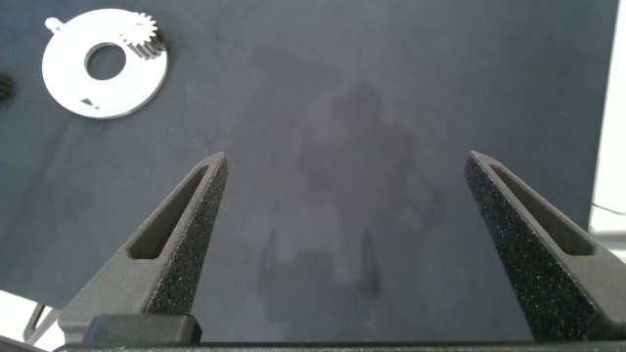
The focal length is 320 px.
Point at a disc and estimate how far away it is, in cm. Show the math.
Pixel: (67, 88)
Edges: (42, 64), (167, 64)
Apparent size = 167 - 42 = 125 px
Real size ≈ 14.4 cm
Distance = focal length * real size / apparent size = 320 * 14.4 / 125 = 36.9 cm
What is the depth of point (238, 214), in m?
0.351
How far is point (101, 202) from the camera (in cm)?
34.9
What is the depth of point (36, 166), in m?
0.354
